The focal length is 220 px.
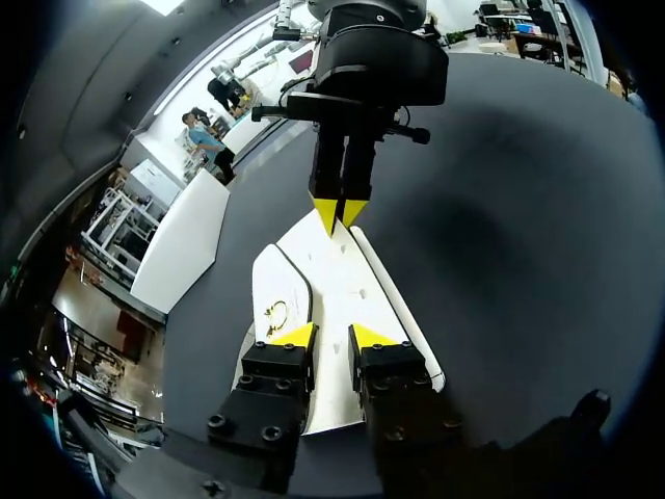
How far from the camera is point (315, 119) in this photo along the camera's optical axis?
0.136m

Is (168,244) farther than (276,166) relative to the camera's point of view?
No

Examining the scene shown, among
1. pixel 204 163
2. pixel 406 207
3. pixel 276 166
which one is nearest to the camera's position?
pixel 406 207

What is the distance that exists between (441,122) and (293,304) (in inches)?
14.26

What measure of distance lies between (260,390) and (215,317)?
0.346 metres

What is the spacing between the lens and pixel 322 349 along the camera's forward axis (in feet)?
0.441

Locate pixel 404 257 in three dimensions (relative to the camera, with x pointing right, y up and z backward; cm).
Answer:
(7.2, -1.0, -21.2)

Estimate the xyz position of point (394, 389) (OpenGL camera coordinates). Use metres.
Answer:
(0.023, -0.052, -0.066)

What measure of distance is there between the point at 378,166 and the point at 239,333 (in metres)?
0.327

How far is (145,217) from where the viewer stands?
301.9 cm

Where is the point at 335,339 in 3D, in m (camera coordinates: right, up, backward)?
(0.002, -0.060, -0.135)

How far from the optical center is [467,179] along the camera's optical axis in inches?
8.43

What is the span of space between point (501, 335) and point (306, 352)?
5.73 inches

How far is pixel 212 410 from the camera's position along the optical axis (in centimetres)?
22.7

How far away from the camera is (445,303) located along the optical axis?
0.164 m

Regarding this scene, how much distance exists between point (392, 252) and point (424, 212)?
0.059 m

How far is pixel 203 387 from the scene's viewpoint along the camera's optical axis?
10.45 inches

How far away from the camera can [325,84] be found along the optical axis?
0.119m

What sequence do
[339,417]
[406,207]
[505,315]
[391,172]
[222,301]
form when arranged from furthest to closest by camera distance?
[222,301]
[391,172]
[406,207]
[505,315]
[339,417]

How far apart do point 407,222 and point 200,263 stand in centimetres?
46.7

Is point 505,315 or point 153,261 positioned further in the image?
point 153,261

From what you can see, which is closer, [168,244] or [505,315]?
[505,315]

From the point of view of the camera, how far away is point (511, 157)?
0.188m
